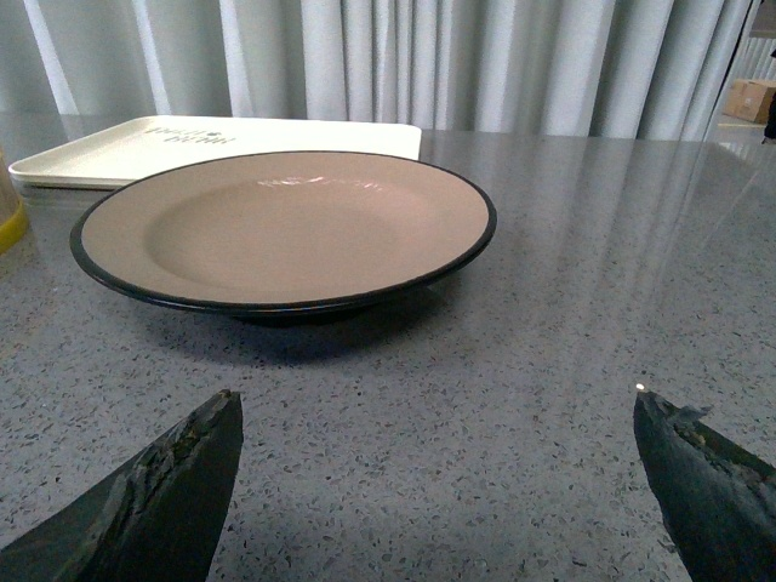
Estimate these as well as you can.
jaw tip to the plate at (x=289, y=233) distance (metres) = 0.23
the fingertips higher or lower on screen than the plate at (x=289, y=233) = lower
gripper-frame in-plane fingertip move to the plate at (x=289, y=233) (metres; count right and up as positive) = -0.07, -0.05
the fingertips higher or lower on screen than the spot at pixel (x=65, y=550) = higher
